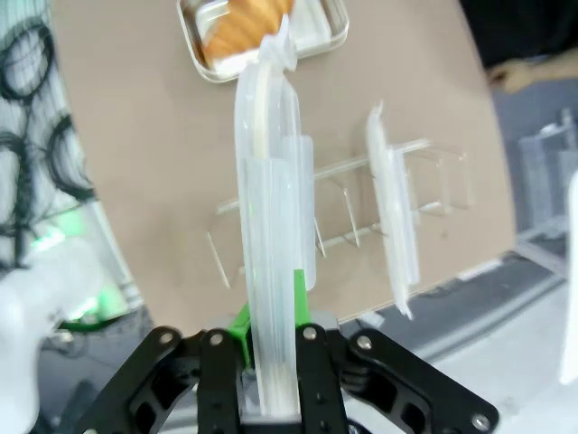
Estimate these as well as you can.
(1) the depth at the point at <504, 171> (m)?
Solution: 0.442 m
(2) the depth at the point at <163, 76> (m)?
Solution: 0.395 m
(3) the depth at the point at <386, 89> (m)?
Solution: 0.412 m
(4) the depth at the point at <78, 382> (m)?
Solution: 1.546 m
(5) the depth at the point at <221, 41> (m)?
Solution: 0.379 m
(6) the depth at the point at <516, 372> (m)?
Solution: 1.335 m
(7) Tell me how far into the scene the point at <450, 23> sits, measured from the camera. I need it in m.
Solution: 0.392 m
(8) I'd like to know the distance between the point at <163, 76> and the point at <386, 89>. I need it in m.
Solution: 0.306 m
